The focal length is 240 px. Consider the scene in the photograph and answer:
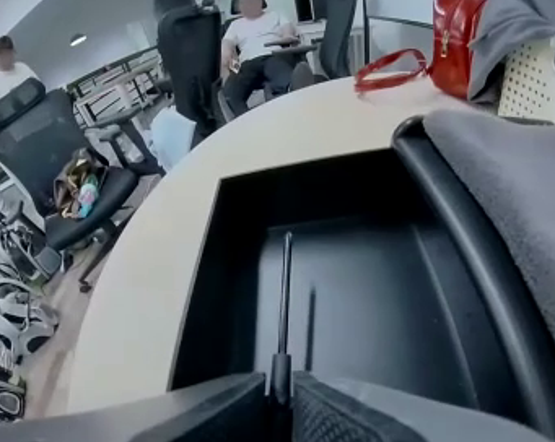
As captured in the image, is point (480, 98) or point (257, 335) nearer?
point (257, 335)

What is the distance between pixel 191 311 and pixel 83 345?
14.2 centimetres

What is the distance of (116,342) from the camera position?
15.2cm

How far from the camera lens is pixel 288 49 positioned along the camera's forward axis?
1229 mm

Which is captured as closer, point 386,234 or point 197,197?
point 386,234

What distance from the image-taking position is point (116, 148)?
3.696 ft

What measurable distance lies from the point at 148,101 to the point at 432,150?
4.868 m

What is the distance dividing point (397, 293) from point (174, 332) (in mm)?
149

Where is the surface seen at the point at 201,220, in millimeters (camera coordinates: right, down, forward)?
(-75, -2, 234)

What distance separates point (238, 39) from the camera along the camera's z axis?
6.190 feet

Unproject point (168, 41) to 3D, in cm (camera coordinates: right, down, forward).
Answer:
(-37.6, -64.2, 73.9)

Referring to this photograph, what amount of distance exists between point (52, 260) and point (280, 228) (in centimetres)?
195.6

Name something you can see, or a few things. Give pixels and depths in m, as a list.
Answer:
- black tray floor (393, 293): 0.135 m

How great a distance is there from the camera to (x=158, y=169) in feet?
3.451

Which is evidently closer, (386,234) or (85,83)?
(386,234)

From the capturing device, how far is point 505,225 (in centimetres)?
7.0

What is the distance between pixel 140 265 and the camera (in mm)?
206

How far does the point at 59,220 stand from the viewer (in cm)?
93.8
